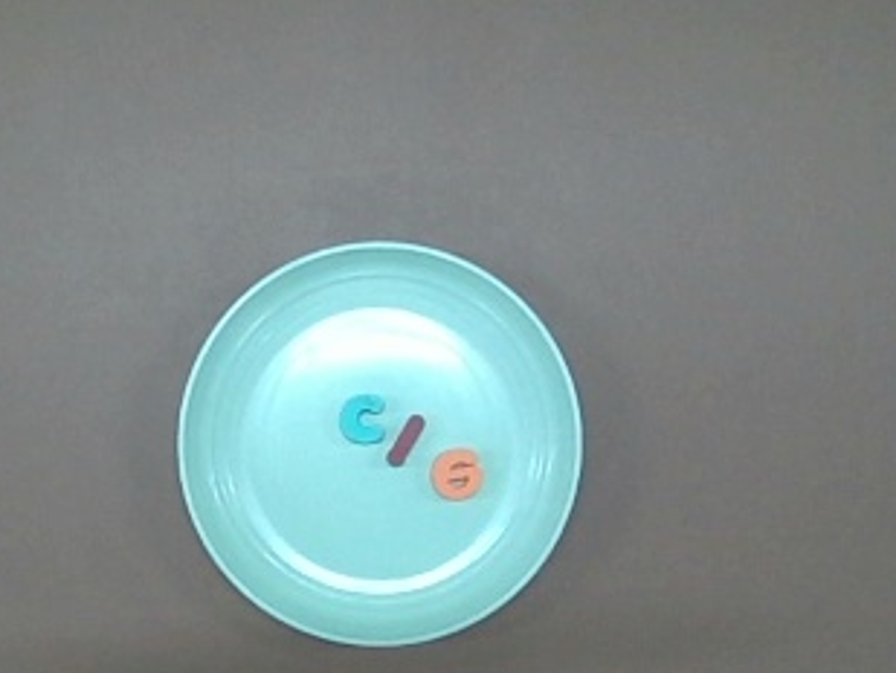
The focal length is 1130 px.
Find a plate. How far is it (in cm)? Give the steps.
Position in the image: (378, 436)
Edge pixels: (237, 301), (524, 588)
Apparent size = √((524 - 237)² + (588 - 301)²) = 406 px
True size ≈ 19.8 cm
Distance = focal length · true size / apparent size = 1130 · 19.8 / 406 = 55.1 cm
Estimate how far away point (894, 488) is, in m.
0.573
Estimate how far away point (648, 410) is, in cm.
57.0
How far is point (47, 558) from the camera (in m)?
0.577
